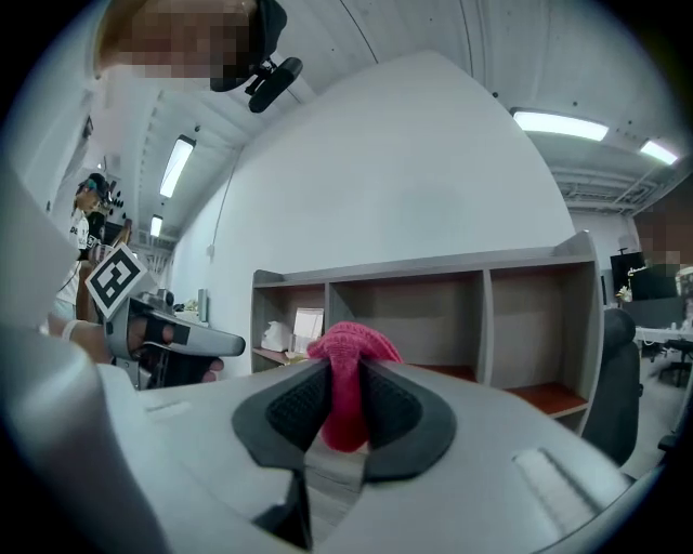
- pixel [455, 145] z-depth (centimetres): 39.2
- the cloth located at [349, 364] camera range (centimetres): 9.5
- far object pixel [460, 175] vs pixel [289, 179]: pixel [289, 179]
